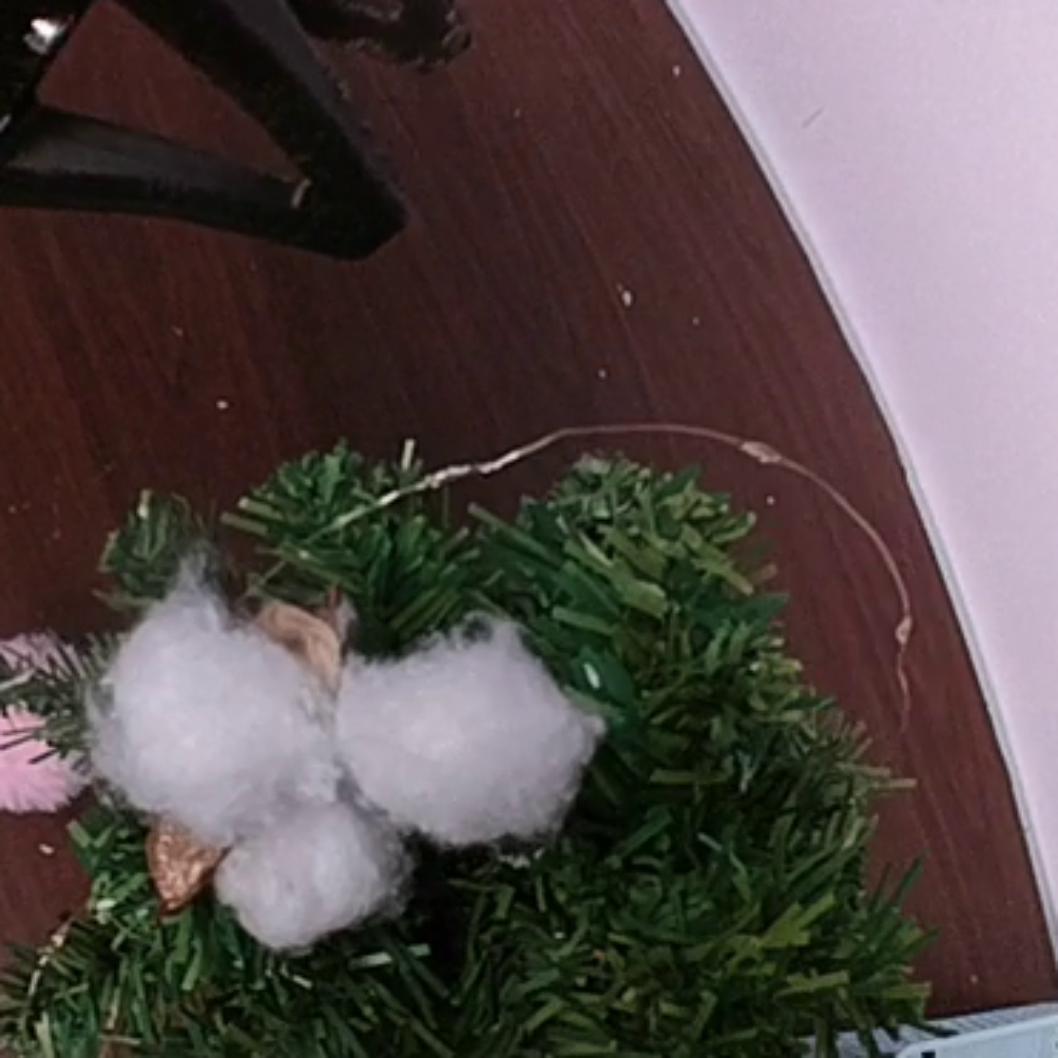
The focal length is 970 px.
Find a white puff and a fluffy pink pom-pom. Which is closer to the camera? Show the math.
White puff: pixel (466, 745), depth ≈ 13.1 cm
Fluffy pink pom-pom: pixel (18, 777), depth ≈ 26.4 cm
Compare the depths: 13.1 < 26.4
Answer: white puff
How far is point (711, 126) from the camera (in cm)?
57.9
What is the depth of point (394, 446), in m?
0.429
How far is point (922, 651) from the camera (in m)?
0.562
